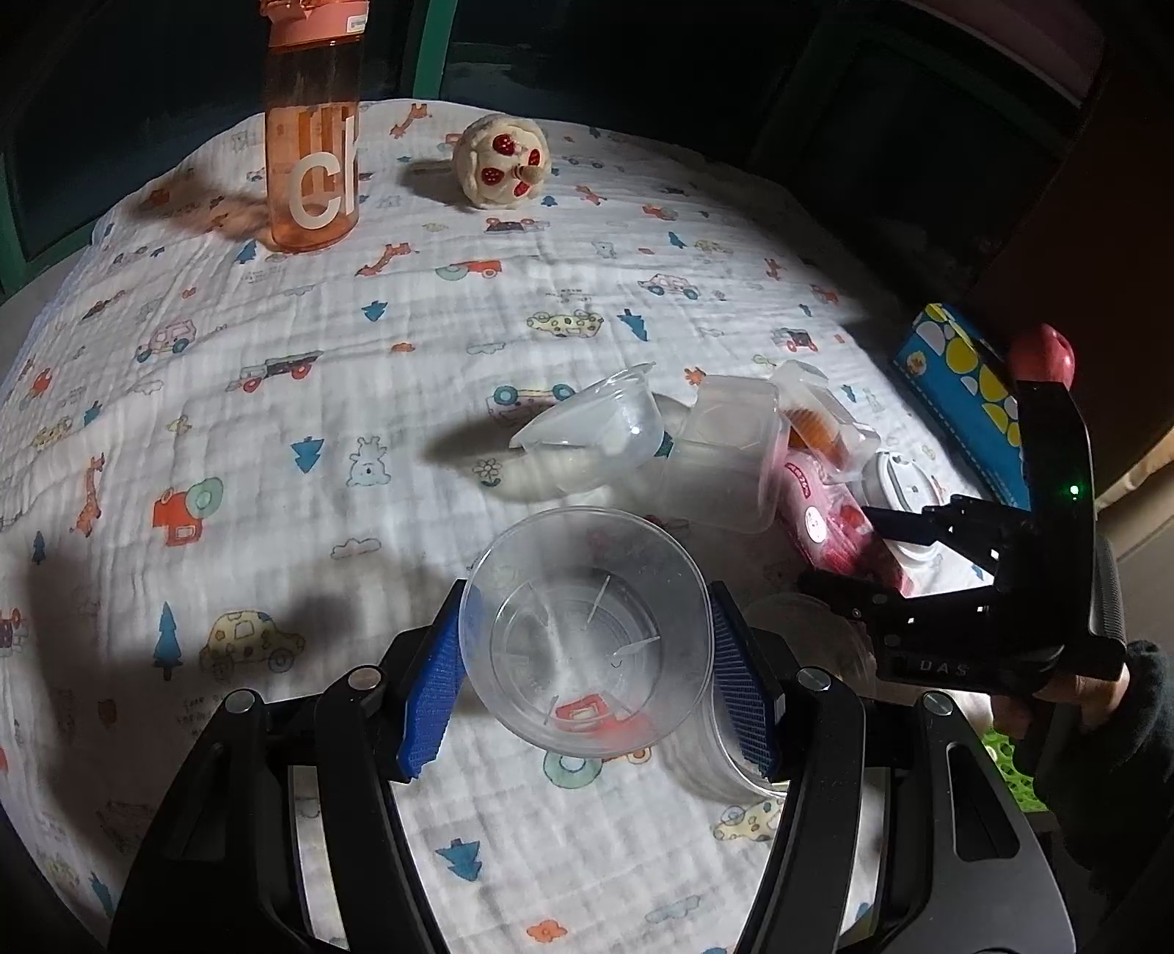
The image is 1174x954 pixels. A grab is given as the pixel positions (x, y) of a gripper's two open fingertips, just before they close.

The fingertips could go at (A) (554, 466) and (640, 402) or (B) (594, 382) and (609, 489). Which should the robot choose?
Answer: B

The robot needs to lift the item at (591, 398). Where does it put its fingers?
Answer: [[547, 398], [628, 502]]

